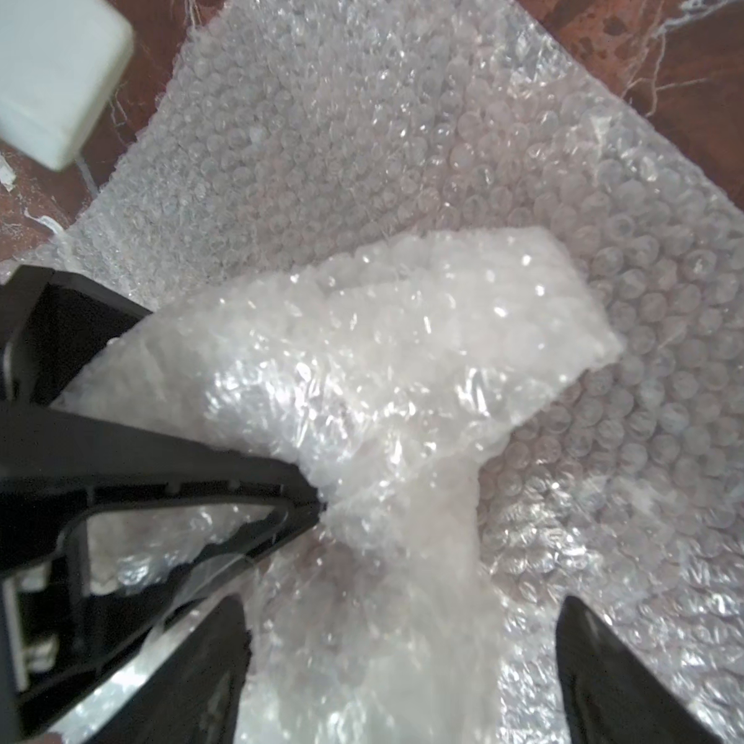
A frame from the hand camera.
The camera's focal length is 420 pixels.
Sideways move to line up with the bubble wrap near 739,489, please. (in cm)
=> right: 11.9
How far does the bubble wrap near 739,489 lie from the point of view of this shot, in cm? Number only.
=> 14.7
